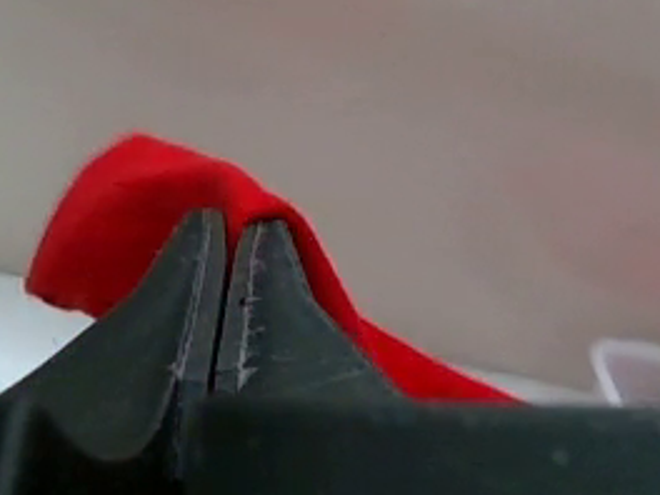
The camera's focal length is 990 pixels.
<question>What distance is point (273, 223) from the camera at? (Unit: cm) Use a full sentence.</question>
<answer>Point (273, 223) is at a depth of 13.9 centimeters.</answer>
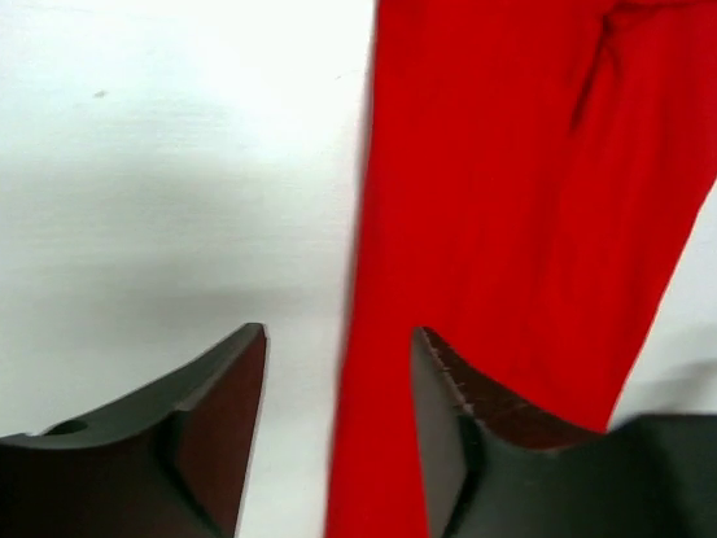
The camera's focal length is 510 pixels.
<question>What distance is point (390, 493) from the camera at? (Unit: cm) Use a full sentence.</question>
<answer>Point (390, 493) is at a depth of 32.6 centimeters.</answer>
